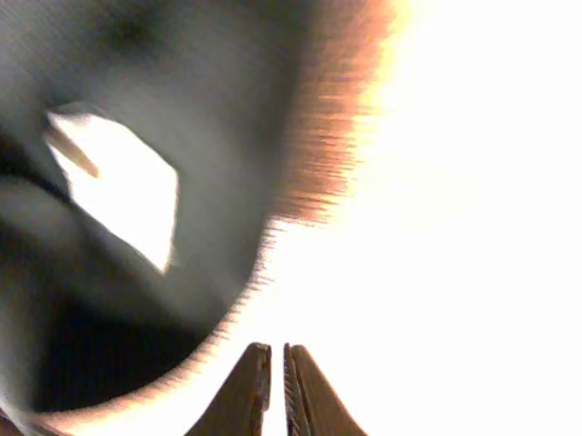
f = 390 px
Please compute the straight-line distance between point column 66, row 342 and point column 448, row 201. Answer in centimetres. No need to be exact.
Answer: 18 centimetres
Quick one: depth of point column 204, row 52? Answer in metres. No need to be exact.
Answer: 0.11 metres
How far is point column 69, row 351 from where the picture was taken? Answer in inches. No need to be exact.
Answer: 7 inches
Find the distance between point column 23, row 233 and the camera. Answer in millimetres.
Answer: 185 millimetres
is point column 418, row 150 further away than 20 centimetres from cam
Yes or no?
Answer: No
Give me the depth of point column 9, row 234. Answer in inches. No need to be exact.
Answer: 7 inches
